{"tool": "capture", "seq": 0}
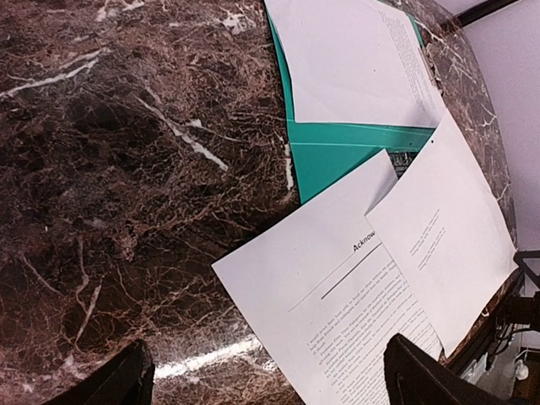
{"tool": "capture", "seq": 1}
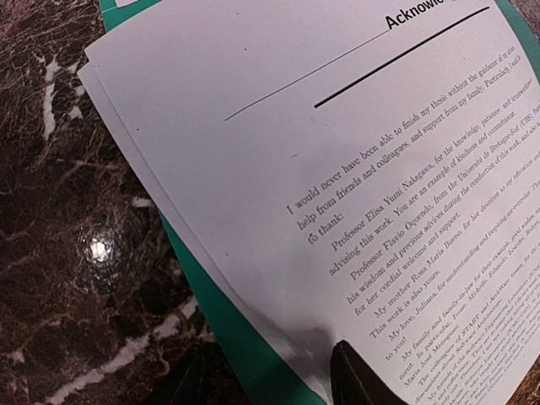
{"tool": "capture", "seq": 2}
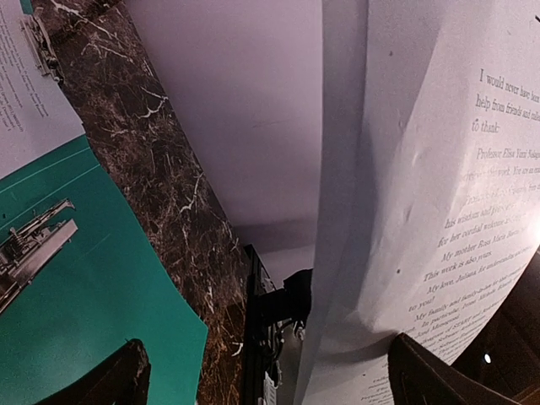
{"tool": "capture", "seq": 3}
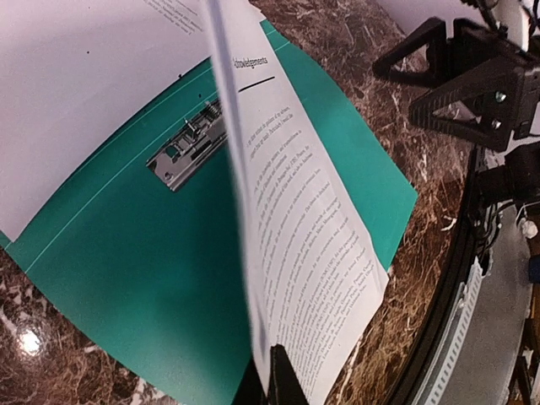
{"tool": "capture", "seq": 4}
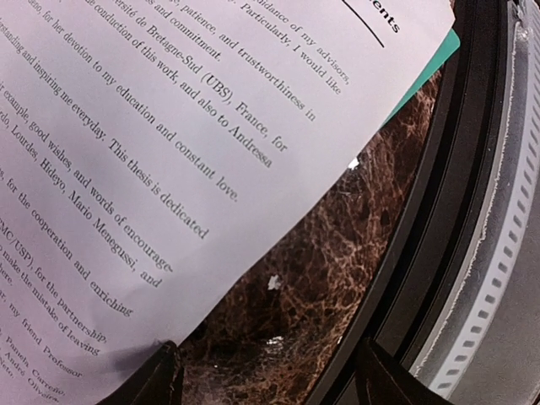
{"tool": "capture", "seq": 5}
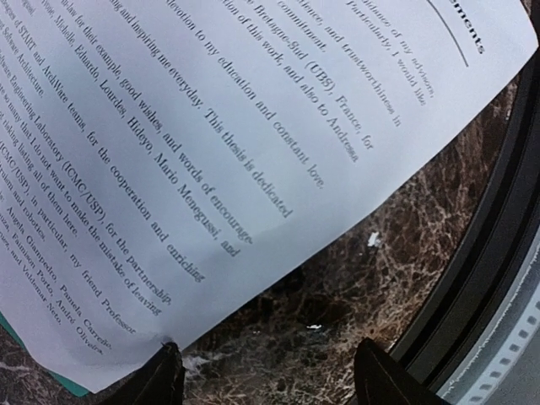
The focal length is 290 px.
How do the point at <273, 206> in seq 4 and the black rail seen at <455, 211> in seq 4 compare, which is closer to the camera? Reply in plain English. Of the black rail seen at <455, 211> in seq 4 and the point at <273, 206> in seq 4, the one nearer the lens is the point at <273, 206> in seq 4.
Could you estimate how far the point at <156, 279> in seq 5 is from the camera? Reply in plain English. The distance between the lens and the point at <156, 279> in seq 5 is 9.0 cm.
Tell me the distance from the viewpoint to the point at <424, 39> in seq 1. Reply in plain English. The range from the camera to the point at <424, 39> in seq 1 is 11.7 cm.
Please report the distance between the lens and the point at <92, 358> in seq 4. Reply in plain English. Along the camera's viewing axis, the point at <92, 358> in seq 4 is 8.1 cm out.
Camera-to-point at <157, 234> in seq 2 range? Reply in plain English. The point at <157, 234> in seq 2 has a depth from the camera of 32.9 cm.
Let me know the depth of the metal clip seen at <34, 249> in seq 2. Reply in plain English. The z-distance from the camera to the metal clip seen at <34, 249> in seq 2 is 14.8 cm.
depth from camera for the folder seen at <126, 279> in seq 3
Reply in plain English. The camera is separated from the folder seen at <126, 279> in seq 3 by 16.4 cm.
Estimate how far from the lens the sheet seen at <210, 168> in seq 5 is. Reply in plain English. From the look of it, the sheet seen at <210, 168> in seq 5 is 8.6 cm from the camera.
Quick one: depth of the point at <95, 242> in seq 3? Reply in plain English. From the look of it, the point at <95, 242> in seq 3 is 16.0 cm from the camera.
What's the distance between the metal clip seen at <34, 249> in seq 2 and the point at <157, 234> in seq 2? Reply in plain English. The actual distance between the metal clip seen at <34, 249> in seq 2 and the point at <157, 234> in seq 2 is close to 18.3 cm.
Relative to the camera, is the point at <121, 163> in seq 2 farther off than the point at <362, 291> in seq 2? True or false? True
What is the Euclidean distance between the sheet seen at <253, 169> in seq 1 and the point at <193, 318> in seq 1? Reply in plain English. The sheet seen at <253, 169> in seq 1 and the point at <193, 318> in seq 1 are 5.8 cm apart.
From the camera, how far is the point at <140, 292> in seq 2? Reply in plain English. Measured from the camera, the point at <140, 292> in seq 2 is 24.7 cm away.
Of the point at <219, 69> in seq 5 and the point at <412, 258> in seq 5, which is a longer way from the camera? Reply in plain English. Seen from the camera, of the point at <219, 69> in seq 5 and the point at <412, 258> in seq 5 the further one is the point at <412, 258> in seq 5.
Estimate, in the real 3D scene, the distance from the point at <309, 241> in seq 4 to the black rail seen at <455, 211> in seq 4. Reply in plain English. A string stretched from the point at <309, 241> in seq 4 to the black rail seen at <455, 211> in seq 4 would measure 8.4 cm.
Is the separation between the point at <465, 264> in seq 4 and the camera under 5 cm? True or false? False
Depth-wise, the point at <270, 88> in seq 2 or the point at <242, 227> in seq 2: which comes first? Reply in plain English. Checking the point at <270, 88> in seq 2 against the point at <242, 227> in seq 2, the one with less depth is the point at <270, 88> in seq 2.
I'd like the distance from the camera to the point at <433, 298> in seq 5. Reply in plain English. In camera coordinates, the point at <433, 298> in seq 5 has a depth of 11.0 cm.
